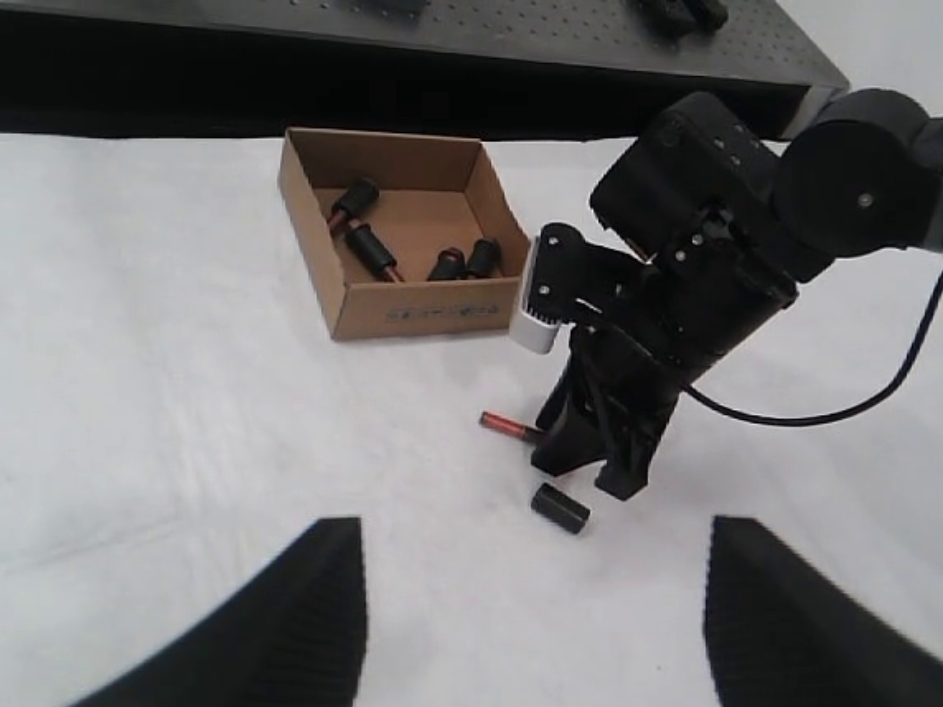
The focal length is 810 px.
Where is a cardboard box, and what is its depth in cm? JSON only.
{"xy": [441, 198], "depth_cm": 64.3}
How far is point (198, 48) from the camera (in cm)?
58.9
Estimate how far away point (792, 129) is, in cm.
96.2
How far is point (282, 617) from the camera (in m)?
0.087
